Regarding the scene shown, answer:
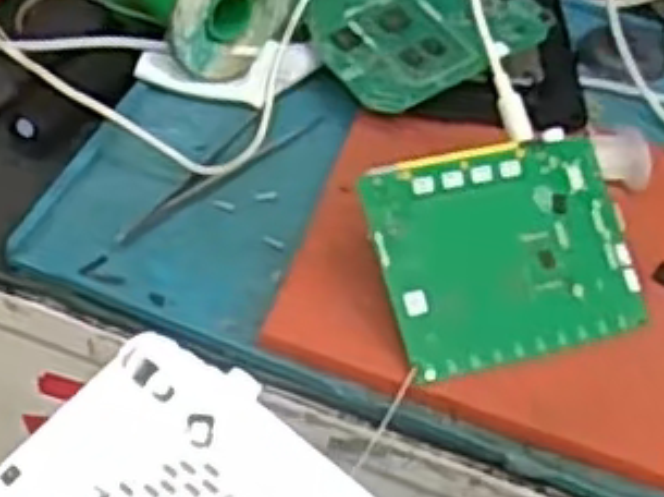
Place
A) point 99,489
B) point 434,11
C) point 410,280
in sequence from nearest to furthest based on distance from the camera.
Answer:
1. point 99,489
2. point 410,280
3. point 434,11

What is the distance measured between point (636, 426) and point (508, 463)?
5.8cm

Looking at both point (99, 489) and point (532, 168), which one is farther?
point (532, 168)

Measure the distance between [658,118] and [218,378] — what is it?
15.56 inches

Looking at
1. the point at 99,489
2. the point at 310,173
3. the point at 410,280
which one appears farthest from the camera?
the point at 310,173

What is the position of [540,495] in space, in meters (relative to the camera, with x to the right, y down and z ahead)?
(0.075, 0.089, 0.459)

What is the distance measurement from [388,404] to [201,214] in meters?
0.115

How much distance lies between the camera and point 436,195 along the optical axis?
48.6 cm

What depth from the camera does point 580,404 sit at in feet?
1.578

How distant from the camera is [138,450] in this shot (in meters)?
0.276

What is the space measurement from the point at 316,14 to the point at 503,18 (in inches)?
3.37

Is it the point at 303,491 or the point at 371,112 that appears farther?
the point at 371,112

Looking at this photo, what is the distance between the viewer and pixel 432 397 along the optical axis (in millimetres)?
464

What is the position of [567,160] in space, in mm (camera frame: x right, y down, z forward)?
(93, -35, 518)

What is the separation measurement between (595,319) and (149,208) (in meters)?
0.182

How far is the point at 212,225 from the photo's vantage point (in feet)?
1.672

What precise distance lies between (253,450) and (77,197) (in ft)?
0.821

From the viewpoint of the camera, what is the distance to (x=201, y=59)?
56.6cm

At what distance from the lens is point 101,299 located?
0.474 meters

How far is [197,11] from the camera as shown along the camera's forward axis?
1.816 feet

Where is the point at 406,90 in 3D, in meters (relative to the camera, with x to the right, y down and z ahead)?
(0.032, -0.070, 0.569)

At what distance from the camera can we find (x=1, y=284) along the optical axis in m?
0.483

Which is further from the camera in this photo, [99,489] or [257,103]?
[257,103]
